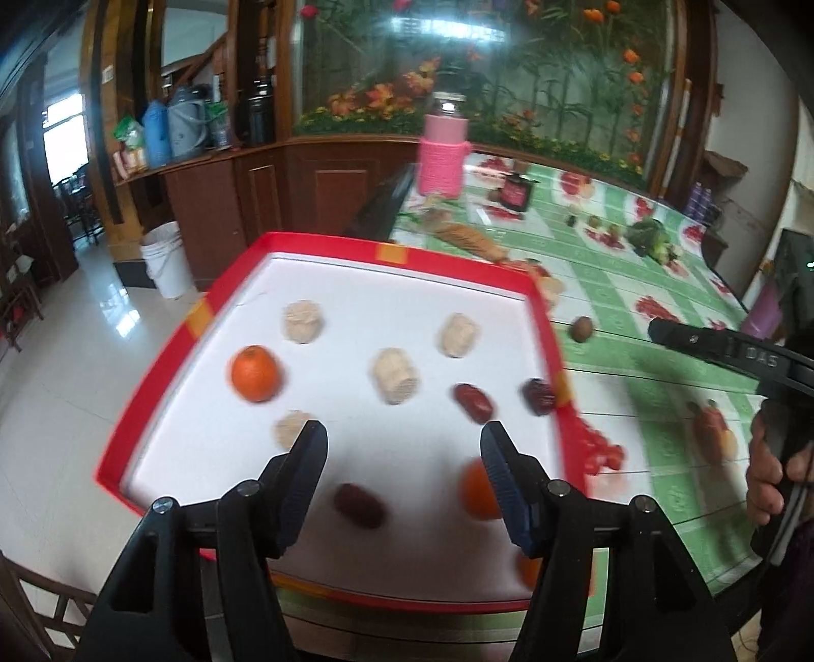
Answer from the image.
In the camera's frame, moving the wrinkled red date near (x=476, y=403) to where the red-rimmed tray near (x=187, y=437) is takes 17.3 cm to the left, 2.1 cm down and 3.1 cm back.
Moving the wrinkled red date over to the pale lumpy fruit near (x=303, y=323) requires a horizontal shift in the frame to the left.
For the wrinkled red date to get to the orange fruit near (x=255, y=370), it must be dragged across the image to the left.
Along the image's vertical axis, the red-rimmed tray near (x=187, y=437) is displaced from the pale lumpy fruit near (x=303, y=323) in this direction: down.
